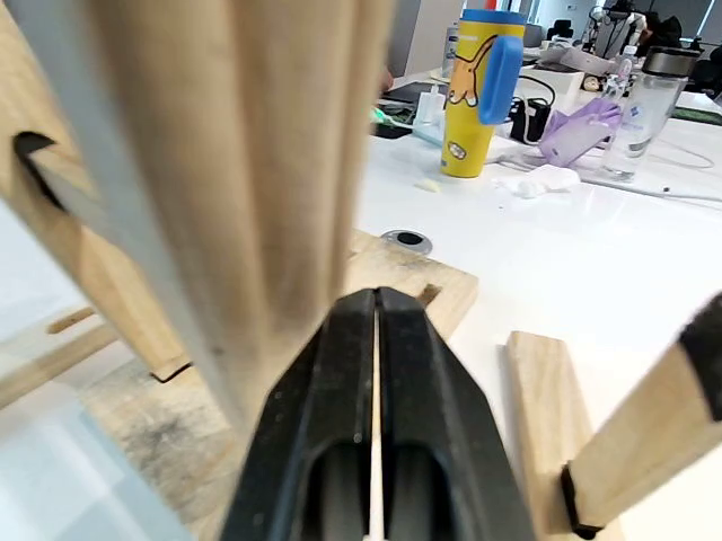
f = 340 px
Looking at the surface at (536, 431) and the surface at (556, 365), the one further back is the surface at (556, 365).
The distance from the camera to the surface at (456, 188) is 50.5 centimeters.
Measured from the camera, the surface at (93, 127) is 6.5 centimeters away.
